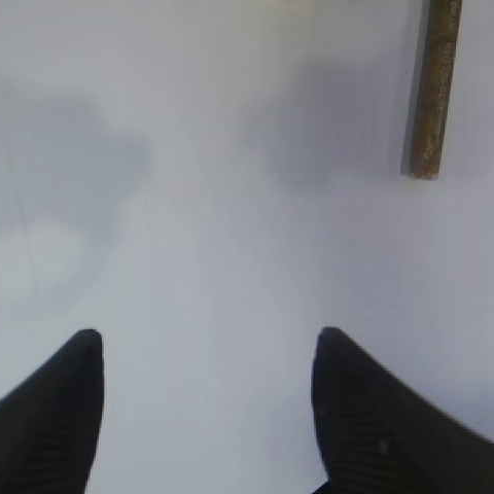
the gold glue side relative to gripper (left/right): Right
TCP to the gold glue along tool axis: 167 millimeters
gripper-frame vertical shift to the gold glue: Up by 49 millimeters
